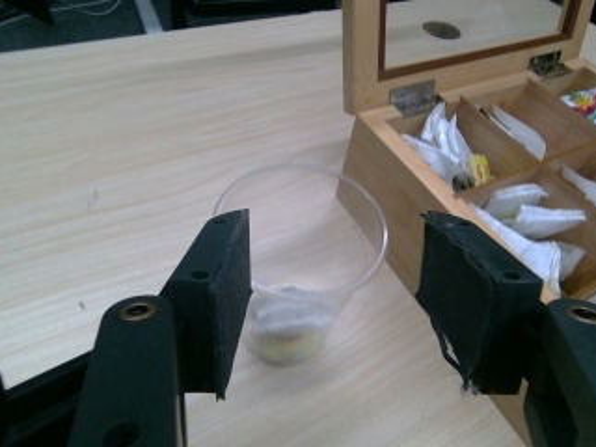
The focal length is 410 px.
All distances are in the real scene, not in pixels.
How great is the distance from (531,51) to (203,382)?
1.115 feet

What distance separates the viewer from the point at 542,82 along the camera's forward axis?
0.31 m

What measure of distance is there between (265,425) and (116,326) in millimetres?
162

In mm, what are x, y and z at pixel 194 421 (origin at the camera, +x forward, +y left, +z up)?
(200, 51, -98)

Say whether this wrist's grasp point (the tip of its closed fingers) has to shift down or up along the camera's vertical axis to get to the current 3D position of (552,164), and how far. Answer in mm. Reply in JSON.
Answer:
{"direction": "up", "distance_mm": 43}

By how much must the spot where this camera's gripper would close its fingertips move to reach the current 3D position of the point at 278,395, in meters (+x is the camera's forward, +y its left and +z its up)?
(0.098, 0.021, -0.083)

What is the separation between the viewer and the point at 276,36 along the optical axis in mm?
461

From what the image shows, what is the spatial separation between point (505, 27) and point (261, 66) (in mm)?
228

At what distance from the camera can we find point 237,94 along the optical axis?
381mm

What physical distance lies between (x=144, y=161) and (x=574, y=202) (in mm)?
291

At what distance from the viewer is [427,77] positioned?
266 mm

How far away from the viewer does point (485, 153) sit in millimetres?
266

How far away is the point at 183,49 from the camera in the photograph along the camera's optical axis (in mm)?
424

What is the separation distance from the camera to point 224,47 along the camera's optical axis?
0.43 m

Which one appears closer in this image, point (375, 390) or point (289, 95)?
point (375, 390)

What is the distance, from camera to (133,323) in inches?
2.58

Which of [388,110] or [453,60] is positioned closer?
[388,110]

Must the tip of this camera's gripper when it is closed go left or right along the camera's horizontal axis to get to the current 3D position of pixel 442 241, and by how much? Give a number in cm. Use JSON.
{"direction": "right", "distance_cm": 2.2}

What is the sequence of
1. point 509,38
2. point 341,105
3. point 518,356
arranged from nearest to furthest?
point 518,356, point 509,38, point 341,105

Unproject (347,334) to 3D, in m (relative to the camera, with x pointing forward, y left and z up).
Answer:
(0.237, -0.029, -0.065)

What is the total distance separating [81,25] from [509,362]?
2046 millimetres

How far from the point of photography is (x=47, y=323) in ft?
0.74

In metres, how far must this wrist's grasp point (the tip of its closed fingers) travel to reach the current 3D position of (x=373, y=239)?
0.07

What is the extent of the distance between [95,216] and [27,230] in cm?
4.2

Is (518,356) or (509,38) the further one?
(509,38)

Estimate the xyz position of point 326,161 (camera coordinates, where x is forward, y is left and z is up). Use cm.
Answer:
(33.2, -2.4, 5.1)

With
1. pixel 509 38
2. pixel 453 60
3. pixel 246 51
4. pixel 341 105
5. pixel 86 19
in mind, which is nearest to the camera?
pixel 453 60
